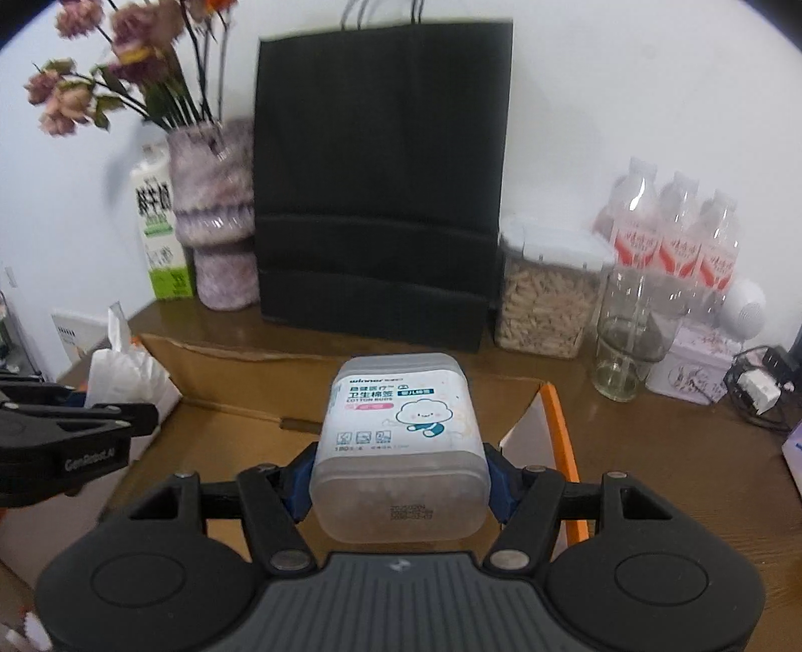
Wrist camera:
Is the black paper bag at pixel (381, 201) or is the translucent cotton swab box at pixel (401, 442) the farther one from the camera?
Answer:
the black paper bag
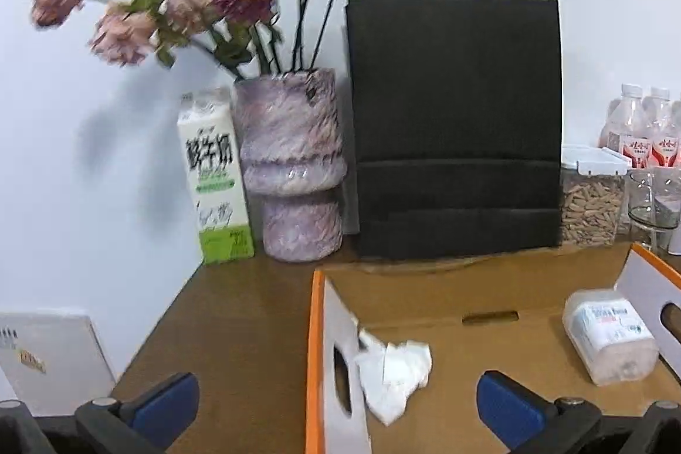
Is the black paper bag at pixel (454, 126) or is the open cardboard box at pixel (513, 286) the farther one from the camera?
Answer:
the black paper bag
